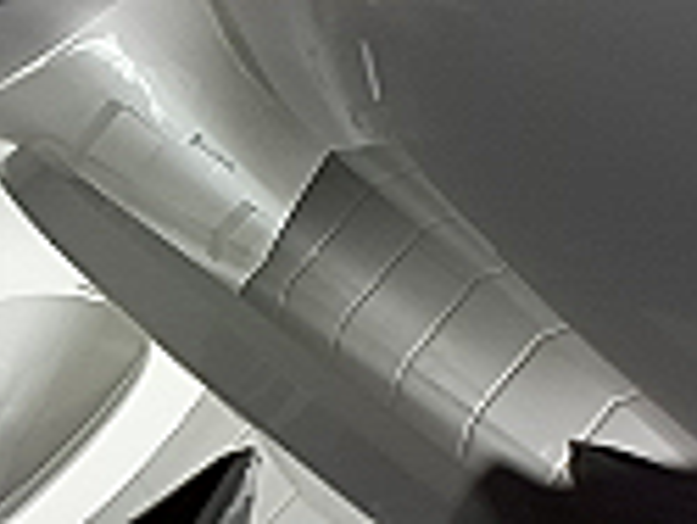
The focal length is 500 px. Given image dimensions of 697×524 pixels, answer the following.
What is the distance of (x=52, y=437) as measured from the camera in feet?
1.369

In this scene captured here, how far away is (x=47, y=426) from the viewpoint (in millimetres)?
405

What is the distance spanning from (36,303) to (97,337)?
69 millimetres

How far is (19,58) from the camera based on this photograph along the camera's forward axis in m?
0.241

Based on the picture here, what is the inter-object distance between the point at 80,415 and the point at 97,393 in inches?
1.01

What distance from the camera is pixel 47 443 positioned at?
16.36 inches

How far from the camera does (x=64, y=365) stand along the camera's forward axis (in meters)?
0.380

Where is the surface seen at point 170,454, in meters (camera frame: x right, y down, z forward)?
(-0.200, 0.215, 0.542)

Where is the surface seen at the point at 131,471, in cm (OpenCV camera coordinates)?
(-22.4, 21.5, 49.5)

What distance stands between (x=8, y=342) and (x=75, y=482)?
18.5 cm

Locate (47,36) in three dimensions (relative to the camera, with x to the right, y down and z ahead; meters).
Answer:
(-0.151, -0.113, 0.245)

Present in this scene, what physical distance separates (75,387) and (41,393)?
26mm

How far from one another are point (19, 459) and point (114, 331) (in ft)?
0.466

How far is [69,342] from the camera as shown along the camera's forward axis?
369 mm

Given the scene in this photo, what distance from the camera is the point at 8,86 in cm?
24.0

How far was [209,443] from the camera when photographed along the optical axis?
21.17 inches

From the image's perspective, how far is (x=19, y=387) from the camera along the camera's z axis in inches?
14.36

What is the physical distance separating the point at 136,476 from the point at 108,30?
452mm
